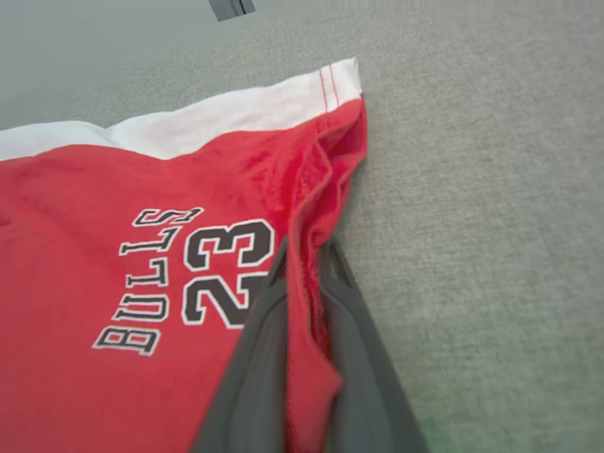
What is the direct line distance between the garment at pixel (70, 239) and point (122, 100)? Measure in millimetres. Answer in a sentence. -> The actual distance between the garment at pixel (70, 239) and point (122, 100) is close to 135 mm.
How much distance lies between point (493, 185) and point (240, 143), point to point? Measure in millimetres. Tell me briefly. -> Straight-line distance, point (493, 185) to point (240, 143): 102 mm.
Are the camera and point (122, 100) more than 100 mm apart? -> yes
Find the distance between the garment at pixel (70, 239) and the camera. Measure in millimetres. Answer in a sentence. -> The garment at pixel (70, 239) appears at a camera distance of 133 mm.
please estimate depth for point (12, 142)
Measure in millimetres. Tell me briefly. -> The camera is separated from point (12, 142) by 180 mm.
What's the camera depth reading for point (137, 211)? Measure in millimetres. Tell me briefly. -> Judging by eye, point (137, 211) is 130 mm from the camera.
